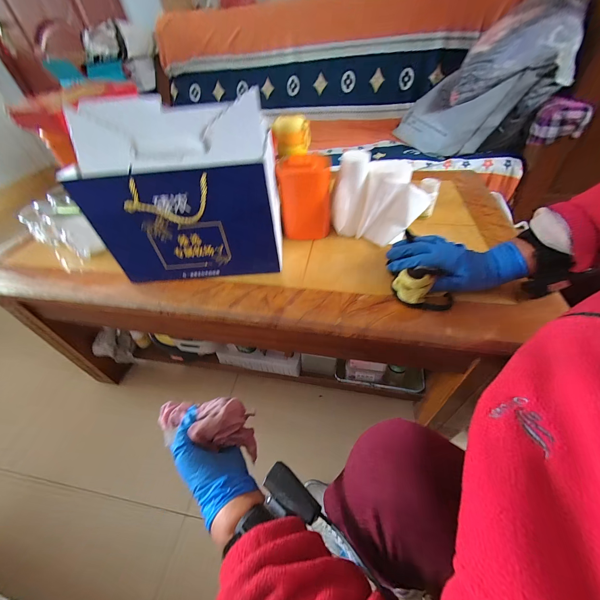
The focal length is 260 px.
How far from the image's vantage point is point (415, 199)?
1.609ft

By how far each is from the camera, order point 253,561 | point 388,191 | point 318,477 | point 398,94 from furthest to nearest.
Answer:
point 398,94, point 318,477, point 388,191, point 253,561

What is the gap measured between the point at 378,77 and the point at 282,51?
1.549 feet

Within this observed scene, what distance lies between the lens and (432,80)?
1192 millimetres

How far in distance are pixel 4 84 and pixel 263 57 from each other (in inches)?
69.96

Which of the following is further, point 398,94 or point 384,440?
point 398,94

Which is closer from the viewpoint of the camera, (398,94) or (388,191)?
(388,191)

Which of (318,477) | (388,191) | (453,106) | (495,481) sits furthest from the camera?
(453,106)

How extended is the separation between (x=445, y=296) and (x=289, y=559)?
0.39 metres

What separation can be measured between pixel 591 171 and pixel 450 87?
0.65m

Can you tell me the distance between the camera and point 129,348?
799 mm

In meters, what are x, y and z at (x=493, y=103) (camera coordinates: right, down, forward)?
(0.688, -0.697, 0.917)

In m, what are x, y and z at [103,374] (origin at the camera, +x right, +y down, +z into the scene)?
(-0.622, 0.235, 0.815)

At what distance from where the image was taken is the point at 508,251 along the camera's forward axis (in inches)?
15.28

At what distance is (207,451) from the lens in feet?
1.12

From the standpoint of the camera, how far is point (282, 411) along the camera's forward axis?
790 millimetres

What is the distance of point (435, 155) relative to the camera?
3.500 ft

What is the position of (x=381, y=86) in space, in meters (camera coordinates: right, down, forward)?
(0.389, -1.016, 1.229)

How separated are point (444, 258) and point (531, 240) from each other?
116 millimetres

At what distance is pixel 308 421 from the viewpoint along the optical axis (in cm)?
78.1

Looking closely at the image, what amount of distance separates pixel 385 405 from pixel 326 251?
0.52 meters

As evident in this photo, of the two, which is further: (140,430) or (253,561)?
(140,430)

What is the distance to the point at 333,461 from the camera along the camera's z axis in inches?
28.83
